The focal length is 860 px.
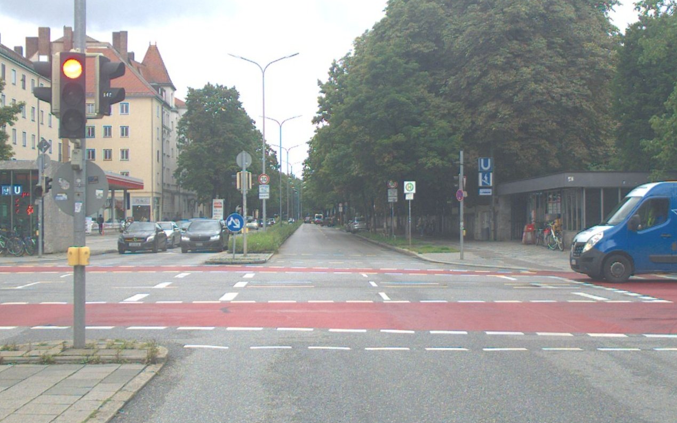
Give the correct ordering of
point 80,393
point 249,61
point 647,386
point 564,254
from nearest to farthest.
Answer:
point 80,393 → point 647,386 → point 564,254 → point 249,61

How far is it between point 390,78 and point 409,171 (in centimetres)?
523

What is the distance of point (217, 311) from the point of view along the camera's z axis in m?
14.0

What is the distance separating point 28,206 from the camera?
119 ft

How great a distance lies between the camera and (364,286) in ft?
63.0

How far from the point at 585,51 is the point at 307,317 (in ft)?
125

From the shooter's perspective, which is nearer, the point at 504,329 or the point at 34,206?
the point at 504,329

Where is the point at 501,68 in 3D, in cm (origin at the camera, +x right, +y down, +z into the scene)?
(878, -736, 4661)

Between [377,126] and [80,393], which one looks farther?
[377,126]

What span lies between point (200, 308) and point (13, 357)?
5.72 m

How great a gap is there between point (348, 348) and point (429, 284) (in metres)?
10.2

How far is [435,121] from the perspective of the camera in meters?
47.2

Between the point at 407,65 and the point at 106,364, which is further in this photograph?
the point at 407,65

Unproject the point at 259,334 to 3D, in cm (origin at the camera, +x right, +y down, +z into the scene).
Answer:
(-103, 153, 1126)

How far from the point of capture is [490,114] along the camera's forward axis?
46.7m

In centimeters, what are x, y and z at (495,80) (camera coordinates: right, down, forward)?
(835, -665, 4584)

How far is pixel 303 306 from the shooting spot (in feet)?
49.4

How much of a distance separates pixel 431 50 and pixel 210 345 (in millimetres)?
42796

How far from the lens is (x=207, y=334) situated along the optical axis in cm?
1138

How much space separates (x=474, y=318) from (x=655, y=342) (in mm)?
3221

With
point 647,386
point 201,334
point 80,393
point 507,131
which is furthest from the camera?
point 507,131

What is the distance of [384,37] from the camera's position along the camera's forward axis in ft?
175

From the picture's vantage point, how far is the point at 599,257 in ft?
70.1
